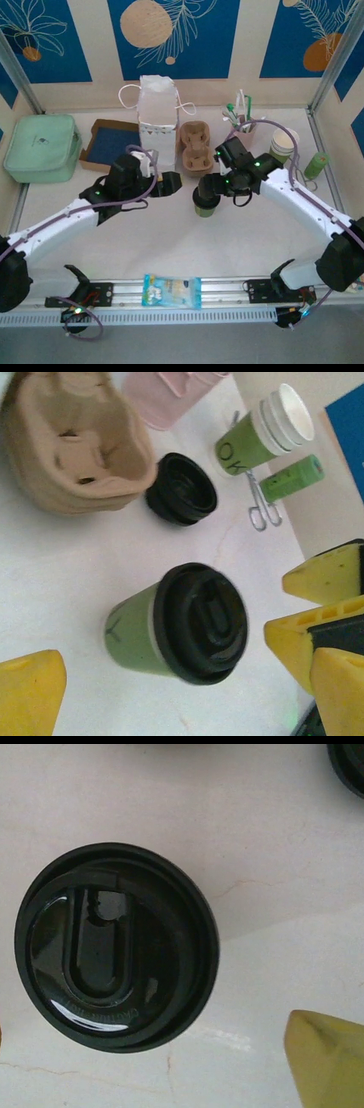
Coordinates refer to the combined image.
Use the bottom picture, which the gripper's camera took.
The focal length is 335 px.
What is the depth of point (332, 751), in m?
0.18
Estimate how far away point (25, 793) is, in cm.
26.2
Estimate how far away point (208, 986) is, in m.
0.13
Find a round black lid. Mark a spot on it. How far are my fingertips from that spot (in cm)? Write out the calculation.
Where the fingertips would meet: pixel (143, 1025), depth ~ 9.4 cm
Round black lid: pixel (117, 946), depth ~ 12.4 cm
Ahead = object depth - fingertip depth = 12.4 - 9.4 = 3.0 cm
Right of the fingertips ~ -0.9 cm
Down from the fingertips ~ -1.8 cm
Distance = sqrt(ahead**2 + right**2 + down**2) = sqrt(3.0**2 + (-0.9)**2 + (-1.8)**2) = 3.6 cm
